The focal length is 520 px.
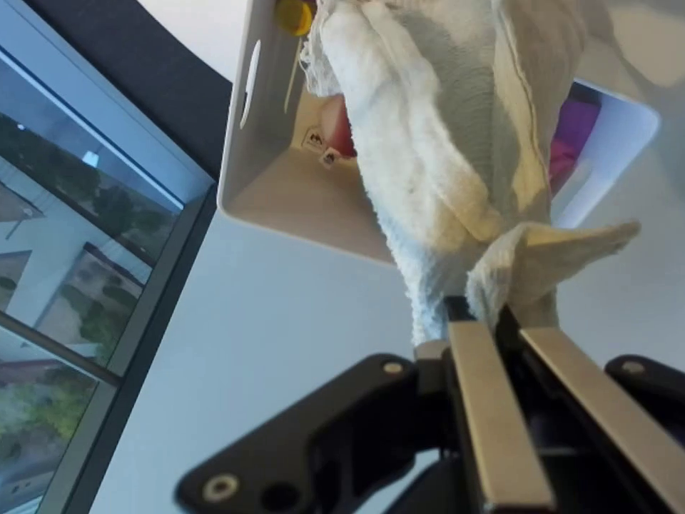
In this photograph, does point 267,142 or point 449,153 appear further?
point 267,142

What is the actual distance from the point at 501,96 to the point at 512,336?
0.279 ft

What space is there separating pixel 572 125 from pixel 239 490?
1.881 feet

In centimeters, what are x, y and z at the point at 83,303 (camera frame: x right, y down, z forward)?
(-86.3, 15.7, 182.9)

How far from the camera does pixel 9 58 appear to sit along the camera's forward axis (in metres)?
1.948

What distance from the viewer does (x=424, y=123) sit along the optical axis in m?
0.180

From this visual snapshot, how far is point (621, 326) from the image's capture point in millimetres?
704

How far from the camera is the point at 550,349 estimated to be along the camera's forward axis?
12.6 cm

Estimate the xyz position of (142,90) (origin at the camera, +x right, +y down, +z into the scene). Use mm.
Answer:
(-733, -615, 1998)

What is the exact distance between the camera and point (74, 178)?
201.2 centimetres

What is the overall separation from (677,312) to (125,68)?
6.275ft

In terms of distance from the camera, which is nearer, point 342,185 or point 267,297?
point 342,185

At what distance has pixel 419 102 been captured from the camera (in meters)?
0.182

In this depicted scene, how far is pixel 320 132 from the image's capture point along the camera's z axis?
67.2cm

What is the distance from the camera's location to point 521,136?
17.6 centimetres

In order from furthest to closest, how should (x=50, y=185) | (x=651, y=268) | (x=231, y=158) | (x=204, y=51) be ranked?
(x=50, y=185), (x=651, y=268), (x=204, y=51), (x=231, y=158)

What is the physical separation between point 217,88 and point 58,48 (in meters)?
0.529

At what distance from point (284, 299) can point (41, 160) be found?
1372 mm

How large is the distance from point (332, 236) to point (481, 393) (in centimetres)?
52.5

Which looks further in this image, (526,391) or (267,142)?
(267,142)

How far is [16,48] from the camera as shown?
6.205ft

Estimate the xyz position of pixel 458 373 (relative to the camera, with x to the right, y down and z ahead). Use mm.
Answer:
(25, 25, 113)

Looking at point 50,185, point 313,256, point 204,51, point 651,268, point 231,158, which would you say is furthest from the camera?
point 50,185
